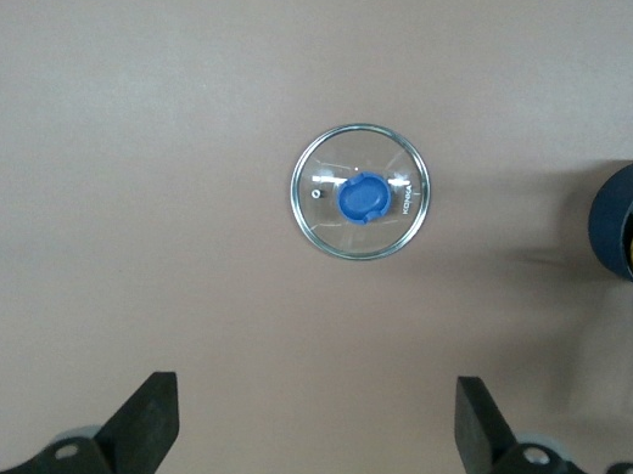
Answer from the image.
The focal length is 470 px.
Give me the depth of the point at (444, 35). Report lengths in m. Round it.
Looks like 0.55 metres.

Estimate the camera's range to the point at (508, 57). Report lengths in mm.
The camera is 553 millimetres from the point at (508, 57).

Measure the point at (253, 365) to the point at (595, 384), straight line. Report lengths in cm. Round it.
Around 47 centimetres, point to point.

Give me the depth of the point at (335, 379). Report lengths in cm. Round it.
I'd estimate 64 centimetres.

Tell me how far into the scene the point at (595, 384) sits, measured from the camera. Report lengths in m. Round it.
I'd estimate 0.64 metres.

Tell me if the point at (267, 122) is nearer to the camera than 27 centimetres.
nope

